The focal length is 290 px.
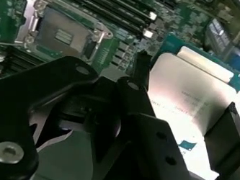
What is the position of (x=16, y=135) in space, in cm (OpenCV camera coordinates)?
(-2.6, 1.2, 7.4)

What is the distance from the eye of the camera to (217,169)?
0.125 metres

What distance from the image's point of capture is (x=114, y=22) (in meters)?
0.341

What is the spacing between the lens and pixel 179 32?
336mm

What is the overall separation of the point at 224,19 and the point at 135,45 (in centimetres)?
12.1

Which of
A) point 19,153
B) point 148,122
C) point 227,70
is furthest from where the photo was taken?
point 227,70

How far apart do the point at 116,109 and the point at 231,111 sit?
2.62 inches

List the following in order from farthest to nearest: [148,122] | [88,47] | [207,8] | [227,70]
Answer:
1. [88,47]
2. [207,8]
3. [227,70]
4. [148,122]

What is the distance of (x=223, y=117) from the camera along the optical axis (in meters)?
0.140

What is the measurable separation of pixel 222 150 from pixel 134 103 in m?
0.055

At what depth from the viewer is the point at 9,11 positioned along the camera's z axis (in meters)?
0.354

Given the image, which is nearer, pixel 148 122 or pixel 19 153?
pixel 19 153

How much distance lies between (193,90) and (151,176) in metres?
0.078

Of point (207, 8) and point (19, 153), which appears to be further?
point (207, 8)

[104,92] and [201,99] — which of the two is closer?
[104,92]

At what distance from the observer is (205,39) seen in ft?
1.093

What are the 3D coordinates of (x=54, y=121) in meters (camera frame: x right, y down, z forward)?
(-0.023, 0.012, 0.106)

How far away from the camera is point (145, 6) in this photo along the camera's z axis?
12.88 inches

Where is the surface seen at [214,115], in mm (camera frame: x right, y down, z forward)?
(49, 13, 143)

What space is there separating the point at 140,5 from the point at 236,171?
0.833 ft

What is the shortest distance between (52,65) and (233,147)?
84 mm

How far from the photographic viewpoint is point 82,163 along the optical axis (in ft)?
1.059

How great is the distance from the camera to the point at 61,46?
363 mm
